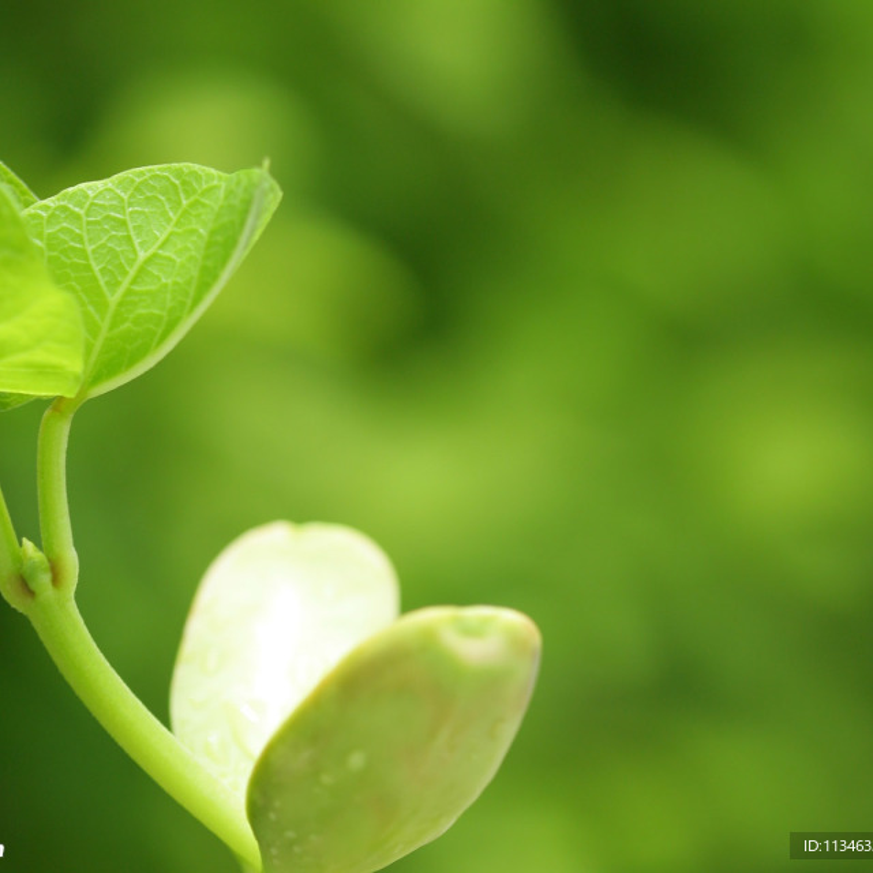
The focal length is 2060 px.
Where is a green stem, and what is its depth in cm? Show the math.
Location: (100, 671)
Endpoints: (45, 415), (246, 868)
Size in the image = √((246 − 45)² + (868 − 415)²) = 496 px
Physical size ≈ 3.2 cm
Depth = focal length × physical size ÷ size in the image = 2060 × 3.2 ÷ 496 = 13.3 cm
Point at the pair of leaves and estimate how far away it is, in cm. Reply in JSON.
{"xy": [14, 247], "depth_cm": 12.5}
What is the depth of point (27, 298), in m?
0.129
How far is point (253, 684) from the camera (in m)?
0.158
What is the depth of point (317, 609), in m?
0.166
